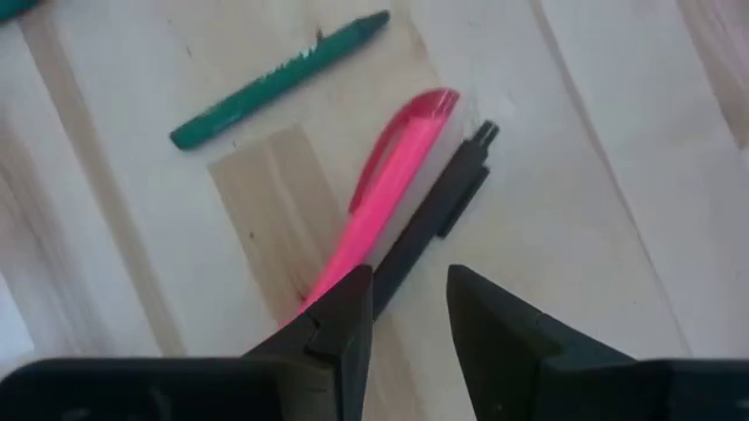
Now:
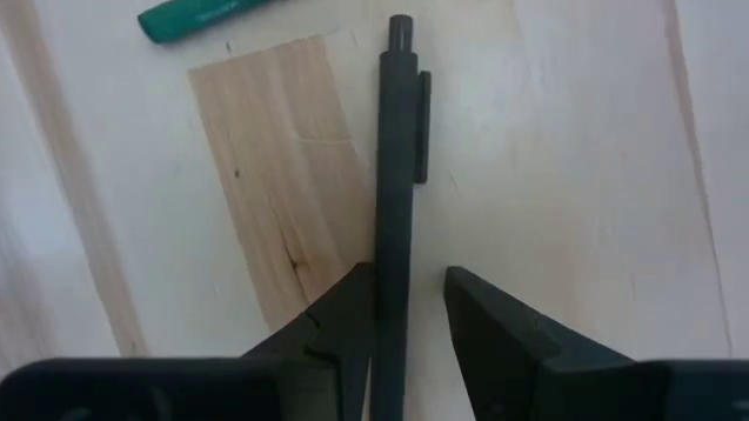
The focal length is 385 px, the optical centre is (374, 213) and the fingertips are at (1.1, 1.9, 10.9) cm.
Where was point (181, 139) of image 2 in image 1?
[208, 214]
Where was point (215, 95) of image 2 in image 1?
[228, 179]
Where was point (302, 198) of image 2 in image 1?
[302, 249]
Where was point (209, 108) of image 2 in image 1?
[225, 189]
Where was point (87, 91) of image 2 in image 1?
[142, 188]
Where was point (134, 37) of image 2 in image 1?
[167, 148]
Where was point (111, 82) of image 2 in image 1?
[156, 181]
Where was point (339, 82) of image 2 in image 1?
[318, 154]
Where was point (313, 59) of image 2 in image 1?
[296, 141]
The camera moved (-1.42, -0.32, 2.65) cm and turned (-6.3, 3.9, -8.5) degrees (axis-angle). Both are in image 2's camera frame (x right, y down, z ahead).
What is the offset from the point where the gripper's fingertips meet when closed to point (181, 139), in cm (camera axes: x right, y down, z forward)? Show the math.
In image 1: (208, 214)
Lens distortion: small
With the camera's turn undone = (208, 214) rotated by (6.3, -3.9, 8.5) degrees = (179, 143)
Shift in y = 143 − 139 = 4 px, too small to triangulate
Depth by eye ≈ 9.8 cm
Right of the camera = (x − centre x) × depth / focal length = (181 − 374) × 9.8 / 385 = -4.9 cm
Down from the camera = (y − centre y) × depth / focal length = (139 − 213) × 9.8 / 385 = -1.9 cm
From the fingertips = (right, down, depth) − fingertips = (-4.9, -1.9, 9.8) − (1.1, 1.9, 10.9) = (-6.0, -3.8, -1.1) cm
Is that point where the fingertips would close? no
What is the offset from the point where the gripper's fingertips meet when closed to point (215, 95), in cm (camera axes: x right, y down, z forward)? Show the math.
In image 1: (228, 179)
Lens distortion: small
With the camera's turn undone = (228, 179) rotated by (6.3, -3.9, 8.5) degrees = (204, 110)
Shift in y = 110 − 95 = 15 px
Pixels from centre = 110 − 213 = -103 px
Depth = (focal length × move down − pixels from centre × move ahead) / shift = (385 × (-0.32) − (-103) × 2.65) / 15 = (-123.2 − (-272.95)) / 15 = 149.75 / 15 = 10.0 cm
Right of the camera = (x − centre x) × depth / focal length = (215 − 374) × 10.0 / 385 = -4.1 cm
Down from the camera = (y − centre y) × depth / focal length = (95 − 213) × 10.0 / 385 = -3.1 cm
From the fingertips = (right, down, depth) − fingertips = (-4.1, -3.1, 10.0) − (1.1, 1.9, 10.9) = (-5.2, -5.0, -0.9) cm
Is that point where the fingertips would close? no
